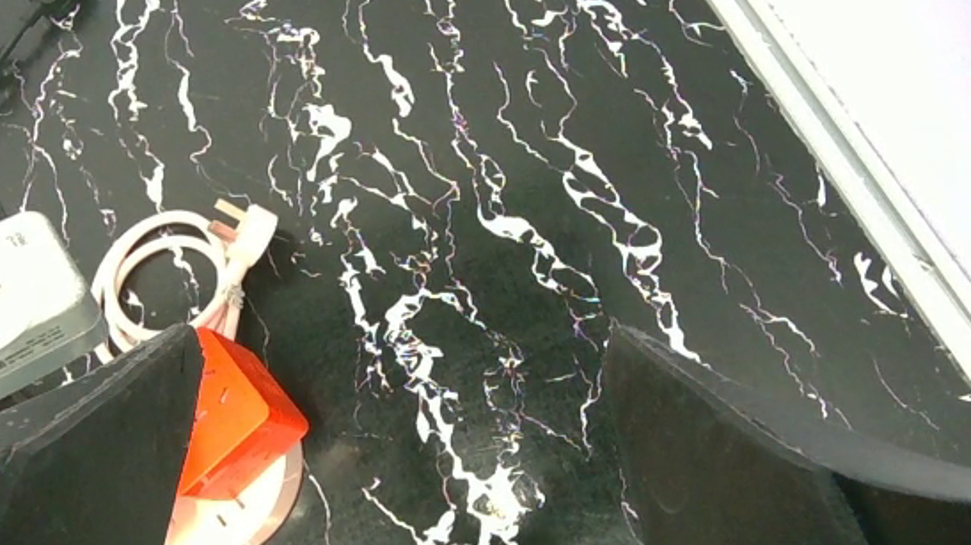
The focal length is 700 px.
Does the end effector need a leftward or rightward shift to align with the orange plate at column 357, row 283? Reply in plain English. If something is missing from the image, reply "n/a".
n/a
